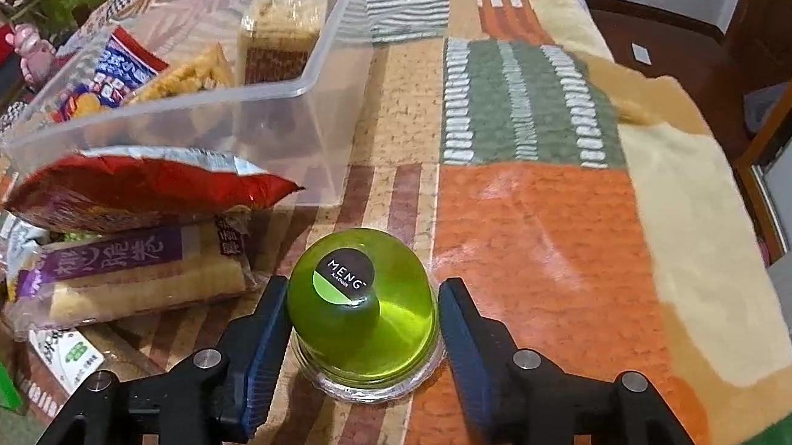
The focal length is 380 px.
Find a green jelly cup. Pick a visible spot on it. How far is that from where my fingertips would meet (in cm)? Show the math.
Where the fingertips would meet: pixel (366, 301), depth ≈ 12.9 cm
Green jelly cup: pixel (364, 311), depth ≈ 9.5 cm
Ahead = object depth - fingertip depth = 9.5 - 12.9 = -3.4 cm
Right of the fingertips ≈ -0.1 cm
Down from the fingertips ≈ -0.7 cm
Distance = √(ahead² + right² + down²) = √((-3.4)² + (-0.1)² + (-0.7)²) = 3.5 cm
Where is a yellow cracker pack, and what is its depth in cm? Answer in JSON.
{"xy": [186, 75], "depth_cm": 20.0}
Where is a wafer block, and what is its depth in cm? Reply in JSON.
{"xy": [279, 37], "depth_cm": 15.4}
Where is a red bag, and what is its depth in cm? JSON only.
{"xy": [143, 189], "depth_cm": 9.8}
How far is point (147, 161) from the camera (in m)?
0.10
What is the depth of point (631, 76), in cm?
22.9
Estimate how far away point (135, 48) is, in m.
0.22
